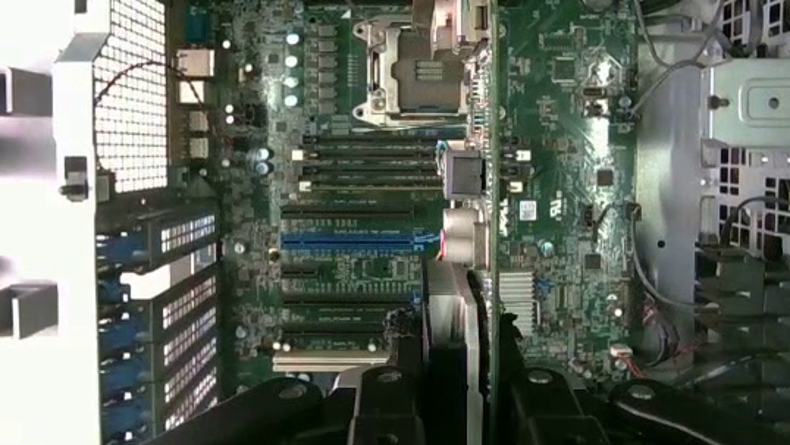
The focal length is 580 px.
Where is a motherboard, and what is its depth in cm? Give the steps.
Pixel: (367, 153)
Opposite edges: (190, 166), (634, 156)
Size in the image = sqrt((634 - 190)^2 + (166 - 156)^2) = 444 px
Actual size: about 29.9 cm
Distance from the camera = focal length * actual size / size in the image = 580 * 29.9 / 444 = 39.1 cm
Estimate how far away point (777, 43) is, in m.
0.339
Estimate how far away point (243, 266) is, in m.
0.396
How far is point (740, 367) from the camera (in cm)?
32.7
